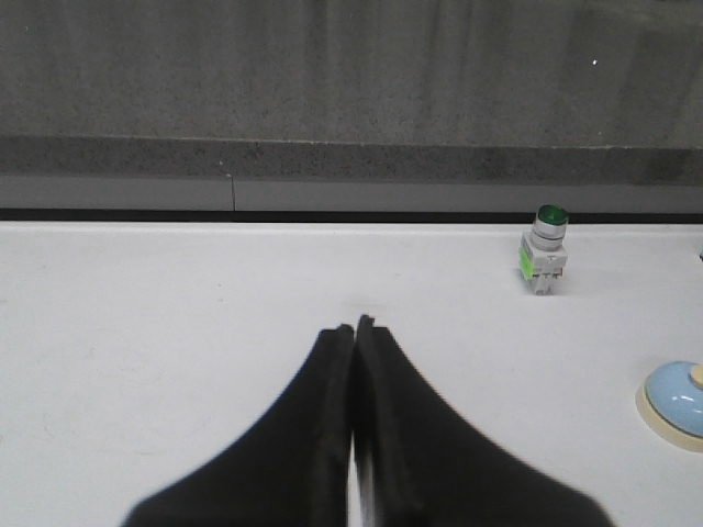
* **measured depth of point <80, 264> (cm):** 51
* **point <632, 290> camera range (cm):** 51
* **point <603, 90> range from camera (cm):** 65
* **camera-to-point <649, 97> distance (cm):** 64
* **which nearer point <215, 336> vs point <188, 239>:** point <215, 336>
